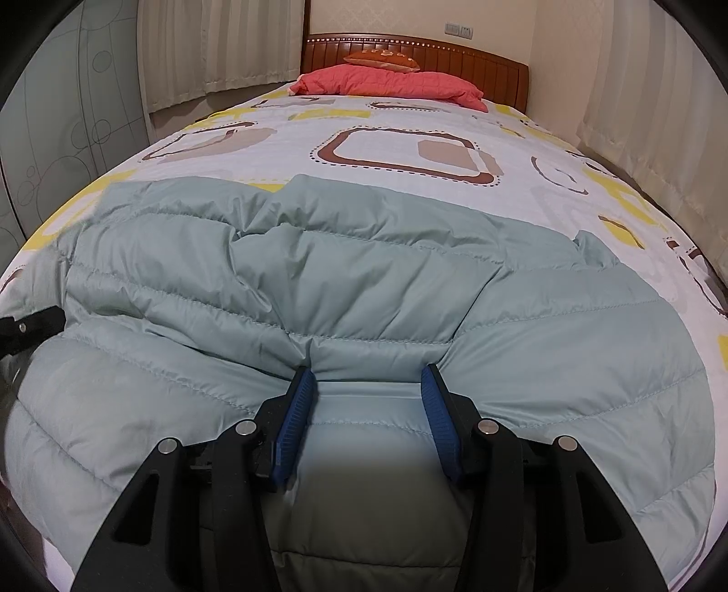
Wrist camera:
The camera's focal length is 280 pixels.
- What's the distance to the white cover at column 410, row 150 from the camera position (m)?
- 0.355 m
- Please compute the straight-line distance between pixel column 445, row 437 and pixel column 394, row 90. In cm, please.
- 127.1 cm
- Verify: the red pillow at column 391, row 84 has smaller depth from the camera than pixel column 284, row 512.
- no
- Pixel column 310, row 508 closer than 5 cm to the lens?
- no
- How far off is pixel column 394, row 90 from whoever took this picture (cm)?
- 91.8 cm
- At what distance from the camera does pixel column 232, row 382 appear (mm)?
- 102 mm
